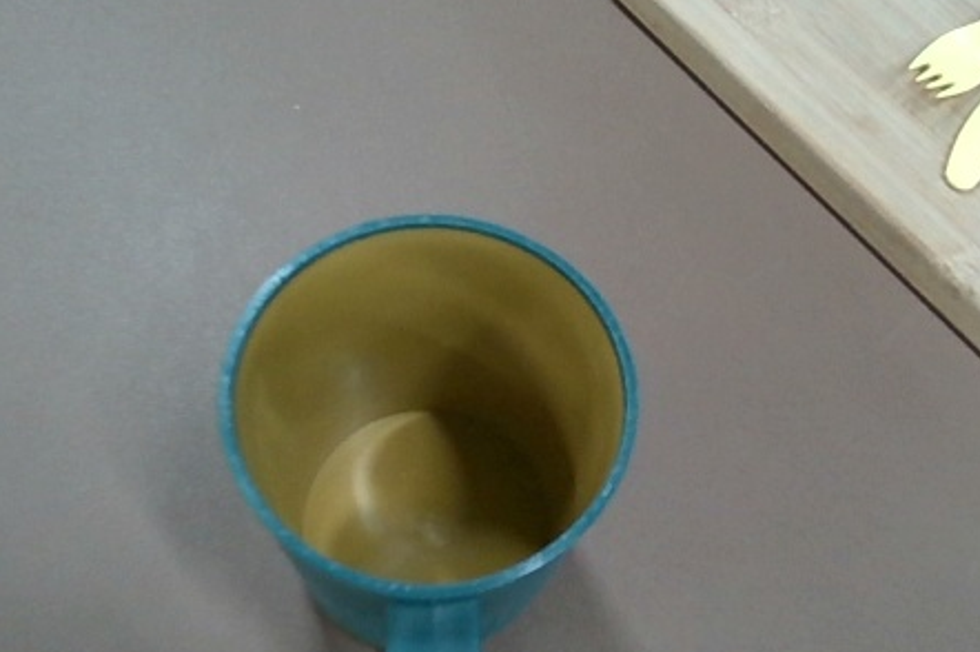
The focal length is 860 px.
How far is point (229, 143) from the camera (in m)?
0.308
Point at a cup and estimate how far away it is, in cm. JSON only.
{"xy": [429, 391], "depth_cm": 25.5}
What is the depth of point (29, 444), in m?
0.252
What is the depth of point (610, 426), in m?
0.184
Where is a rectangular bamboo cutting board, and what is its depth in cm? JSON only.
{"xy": [799, 1], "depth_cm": 35.6}
